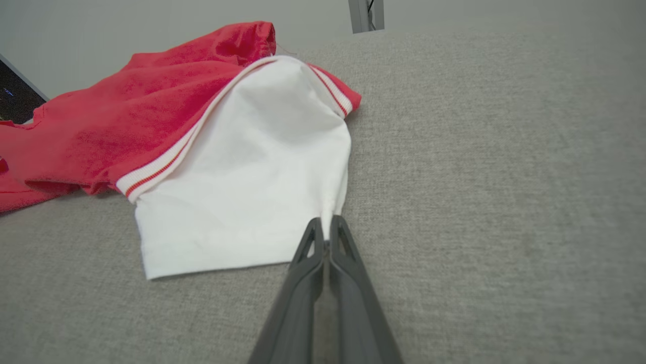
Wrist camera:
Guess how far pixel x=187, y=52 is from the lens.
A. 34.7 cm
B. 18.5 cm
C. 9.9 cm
B
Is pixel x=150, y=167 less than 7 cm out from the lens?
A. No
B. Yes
A
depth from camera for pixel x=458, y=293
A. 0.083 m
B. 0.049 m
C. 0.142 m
A
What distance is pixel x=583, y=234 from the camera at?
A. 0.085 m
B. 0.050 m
A
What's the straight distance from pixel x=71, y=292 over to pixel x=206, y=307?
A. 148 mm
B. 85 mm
B
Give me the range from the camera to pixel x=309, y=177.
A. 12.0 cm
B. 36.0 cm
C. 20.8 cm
A
